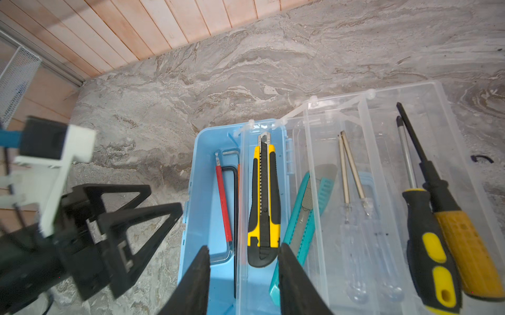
For alignment with the teal utility knife, is a rightward move of the end effector required?
yes
I need the approach-axis distance from the fingertips to the teal utility knife. No need to be exact.
about 8 centimeters
